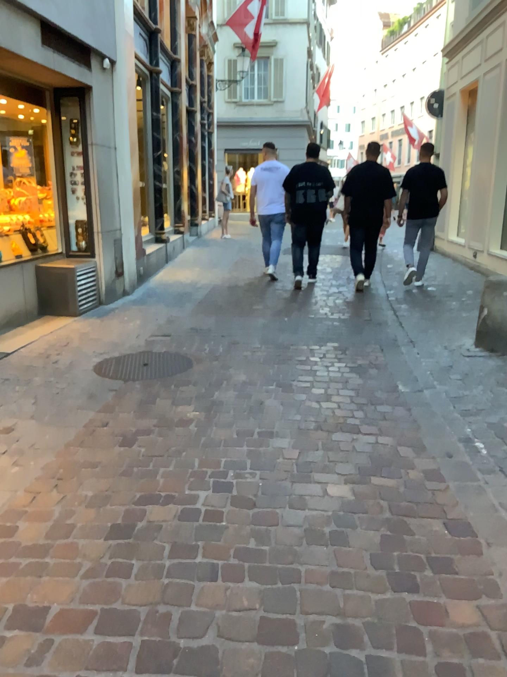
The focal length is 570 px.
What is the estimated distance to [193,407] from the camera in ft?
10.6

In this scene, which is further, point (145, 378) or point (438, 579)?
point (145, 378)

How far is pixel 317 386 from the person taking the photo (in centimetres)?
358

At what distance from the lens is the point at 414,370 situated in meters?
3.95

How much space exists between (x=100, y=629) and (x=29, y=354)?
3.06 m

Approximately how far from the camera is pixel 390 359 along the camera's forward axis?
420cm

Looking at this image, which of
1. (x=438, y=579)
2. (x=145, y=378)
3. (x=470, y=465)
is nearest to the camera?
(x=438, y=579)

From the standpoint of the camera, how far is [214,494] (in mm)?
2332

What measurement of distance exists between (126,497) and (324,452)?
0.95 metres

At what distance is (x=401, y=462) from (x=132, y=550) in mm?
1311

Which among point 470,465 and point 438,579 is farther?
point 470,465

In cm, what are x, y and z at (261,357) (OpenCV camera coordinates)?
(7, 19, 423)

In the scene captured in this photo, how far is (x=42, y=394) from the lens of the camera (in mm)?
3484

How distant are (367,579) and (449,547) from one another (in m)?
0.38

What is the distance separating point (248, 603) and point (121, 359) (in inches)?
106

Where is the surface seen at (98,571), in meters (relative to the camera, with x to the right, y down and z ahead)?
(-0.51, 0.79, 1.86)

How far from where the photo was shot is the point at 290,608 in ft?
5.59

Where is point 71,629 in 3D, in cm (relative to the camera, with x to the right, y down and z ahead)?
(-52, 85, 162)

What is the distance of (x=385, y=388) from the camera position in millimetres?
3570

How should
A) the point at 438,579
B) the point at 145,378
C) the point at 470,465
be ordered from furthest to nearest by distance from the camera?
1. the point at 145,378
2. the point at 470,465
3. the point at 438,579

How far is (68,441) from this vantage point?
285 cm

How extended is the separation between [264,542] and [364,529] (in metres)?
0.39
